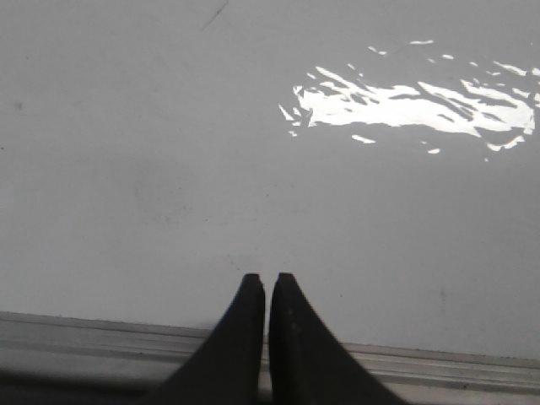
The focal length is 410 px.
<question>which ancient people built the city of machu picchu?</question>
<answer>The Inca built Machu Picchu in the 15th century.</answer>
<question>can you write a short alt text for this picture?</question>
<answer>A dark gripper points at a mostly blank, glossy pale board with a metal strip along its lower edge.</answer>
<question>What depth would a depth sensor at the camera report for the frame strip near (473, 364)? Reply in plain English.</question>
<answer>The distance from the camera to the frame strip near (473, 364) is 6.0 in.</answer>
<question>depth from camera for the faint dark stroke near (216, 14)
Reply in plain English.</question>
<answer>Along the camera's viewing axis, the faint dark stroke near (216, 14) is 7.0 in out.</answer>
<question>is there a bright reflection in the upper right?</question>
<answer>yes, there is</answer>
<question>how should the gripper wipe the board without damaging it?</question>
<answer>Use a soft, clean cloth or eraser with light pressure, and keep the hard gripper tips off the surface.</answer>
